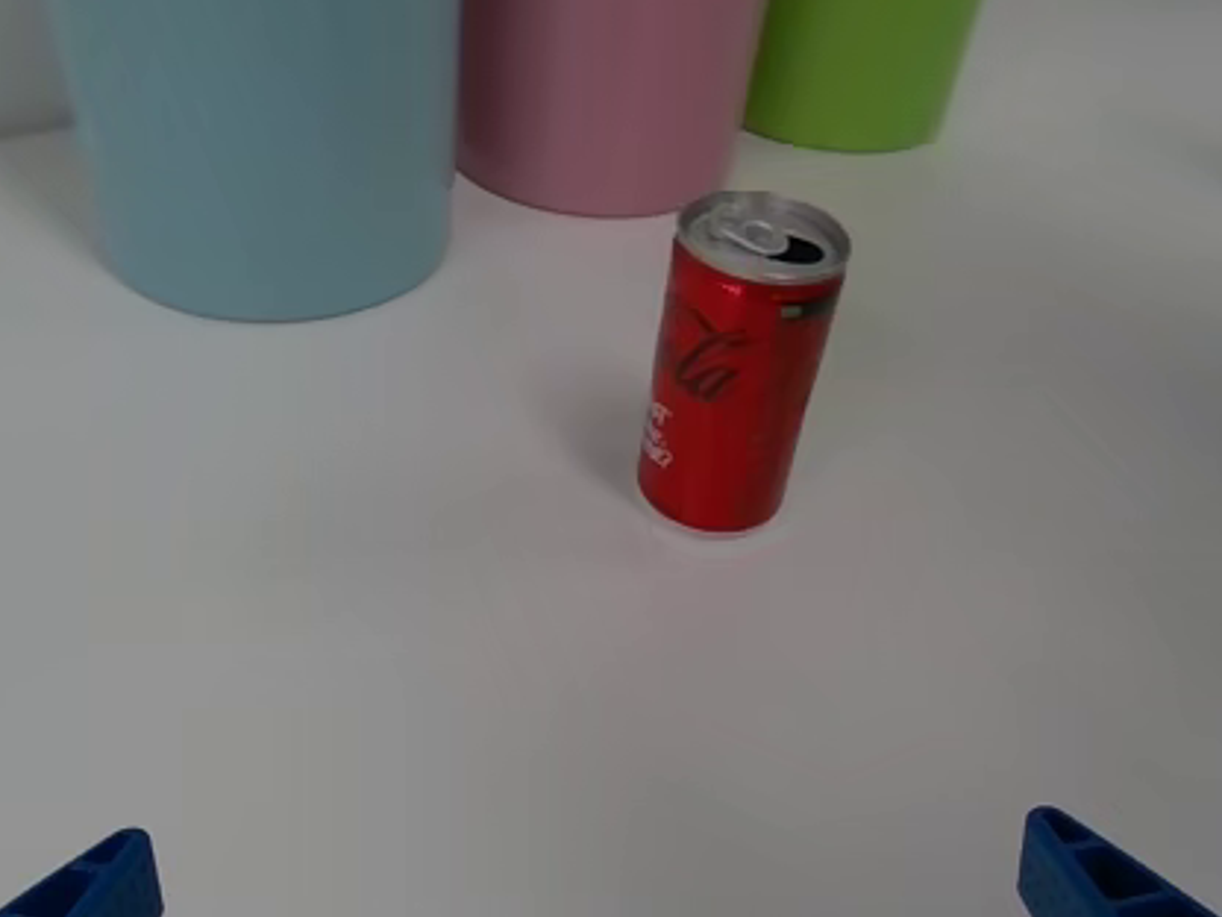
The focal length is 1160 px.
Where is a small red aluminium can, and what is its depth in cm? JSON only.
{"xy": [735, 362], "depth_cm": 34.4}
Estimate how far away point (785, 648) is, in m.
0.358
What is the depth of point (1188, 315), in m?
0.537
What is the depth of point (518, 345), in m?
0.472
